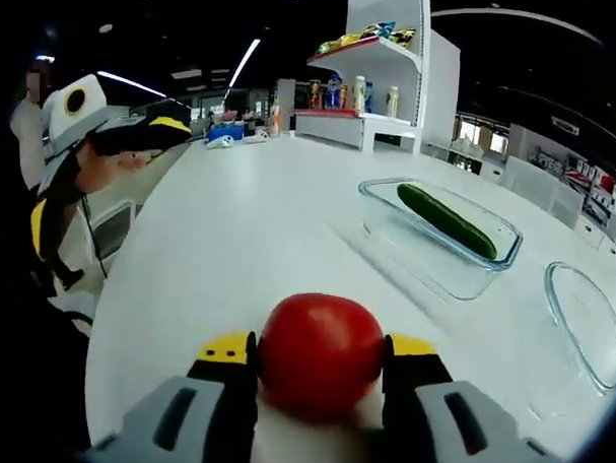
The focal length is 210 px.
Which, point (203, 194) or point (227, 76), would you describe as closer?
point (203, 194)

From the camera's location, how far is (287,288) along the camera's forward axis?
18.5cm

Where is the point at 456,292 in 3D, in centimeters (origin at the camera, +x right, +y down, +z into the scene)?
(14.7, 6.2, 17.0)

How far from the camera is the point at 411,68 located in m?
0.742

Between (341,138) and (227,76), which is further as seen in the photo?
(227,76)

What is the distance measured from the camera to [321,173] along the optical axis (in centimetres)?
51.0

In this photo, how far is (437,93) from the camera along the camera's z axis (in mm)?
2064

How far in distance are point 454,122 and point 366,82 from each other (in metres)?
2.540

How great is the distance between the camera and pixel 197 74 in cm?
450.5

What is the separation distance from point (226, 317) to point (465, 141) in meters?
2.620

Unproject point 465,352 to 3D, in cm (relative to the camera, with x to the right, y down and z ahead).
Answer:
(12.2, 9.7, 11.4)

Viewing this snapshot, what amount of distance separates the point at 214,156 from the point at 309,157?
0.370 metres

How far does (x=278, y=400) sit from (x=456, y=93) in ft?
12.538

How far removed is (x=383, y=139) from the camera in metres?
1.339

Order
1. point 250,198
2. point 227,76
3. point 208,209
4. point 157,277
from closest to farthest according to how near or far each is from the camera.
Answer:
point 157,277 < point 208,209 < point 250,198 < point 227,76

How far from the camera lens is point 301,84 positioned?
590.4 centimetres

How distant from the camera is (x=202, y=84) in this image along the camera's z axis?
16.630 ft

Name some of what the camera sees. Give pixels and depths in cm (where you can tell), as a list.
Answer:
- rectangular glass container [440, 242]
- round glass bowl [589, 322]
- tomato [320, 353]: 7.6 cm
- cucumber [449, 220]: 22.9 cm
